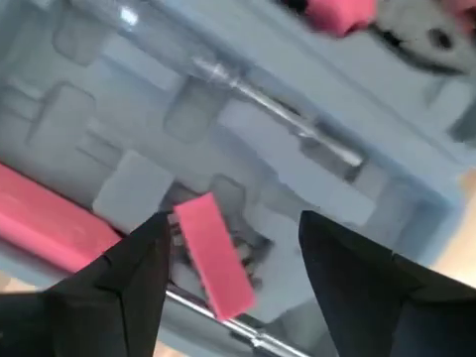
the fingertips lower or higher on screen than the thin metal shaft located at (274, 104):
lower
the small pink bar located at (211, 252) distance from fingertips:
3 centimetres
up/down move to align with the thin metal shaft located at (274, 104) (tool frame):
up by 4 centimetres
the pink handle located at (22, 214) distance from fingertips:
9 centimetres
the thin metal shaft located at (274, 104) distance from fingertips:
6 centimetres
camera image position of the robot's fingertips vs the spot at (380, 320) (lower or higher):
higher
